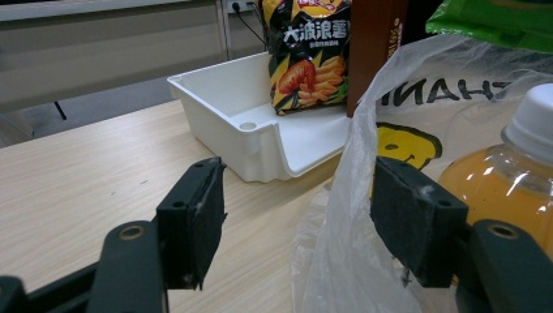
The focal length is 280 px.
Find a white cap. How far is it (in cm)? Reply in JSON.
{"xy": [528, 131], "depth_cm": 9.4}
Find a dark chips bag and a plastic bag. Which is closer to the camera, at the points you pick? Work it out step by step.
Dark chips bag: at (305, 22), depth ~ 37.3 cm
Plastic bag: at (442, 69), depth ~ 23.1 cm
Compare the depths: 23.1 < 37.3
Answer: plastic bag
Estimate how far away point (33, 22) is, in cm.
112.1
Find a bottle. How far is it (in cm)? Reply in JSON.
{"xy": [500, 179], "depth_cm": 10.4}
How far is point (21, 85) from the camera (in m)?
1.187
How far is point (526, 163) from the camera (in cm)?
9.8
